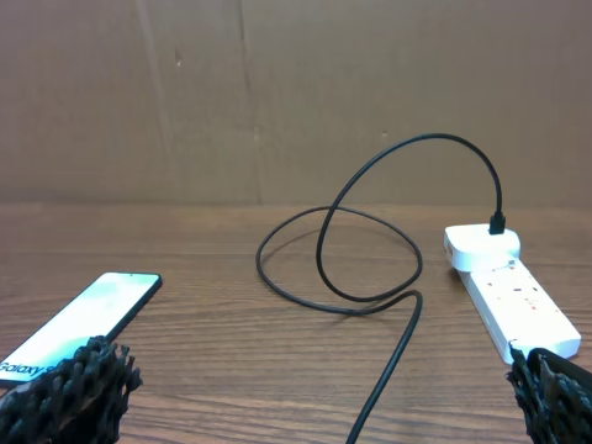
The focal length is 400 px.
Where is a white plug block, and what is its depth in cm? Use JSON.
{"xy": [526, 321], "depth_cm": 33.7}
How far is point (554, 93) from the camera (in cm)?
52.9
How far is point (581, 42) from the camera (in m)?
0.50
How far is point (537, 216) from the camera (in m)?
0.57
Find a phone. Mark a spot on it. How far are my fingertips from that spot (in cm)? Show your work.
Where the fingertips would meet: at (328, 367), depth ≈ 9.5 cm
Phone: at (101, 310), depth ≈ 39.6 cm
Ahead = object depth - fingertip depth = 39.6 - 9.5 = 30.1 cm
Right of the fingertips ≈ -22.7 cm
Down from the fingertips ≈ 5.5 cm
Total distance = sqrt(ahead^2 + right^2 + down^2) = sqrt(30.1^2 + (-22.7)^2 + 5.5^2) = 38.1 cm
